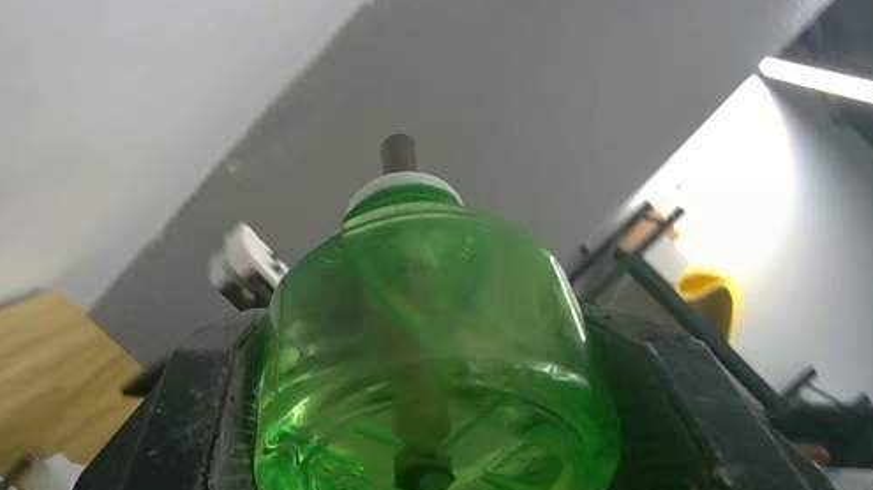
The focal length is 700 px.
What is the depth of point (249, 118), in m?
0.74
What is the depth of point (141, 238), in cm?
74.0
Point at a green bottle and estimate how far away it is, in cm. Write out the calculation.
Location: (440, 422)
Edges: (263, 365), (595, 365)
Apparent span = 595 − 263 = 332 px
Physical span ≈ 3.9 cm
Distance from the camera = focal length × physical span ÷ apparent span = 700 × 3.9 ÷ 332 = 8.2 cm
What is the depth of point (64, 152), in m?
0.44
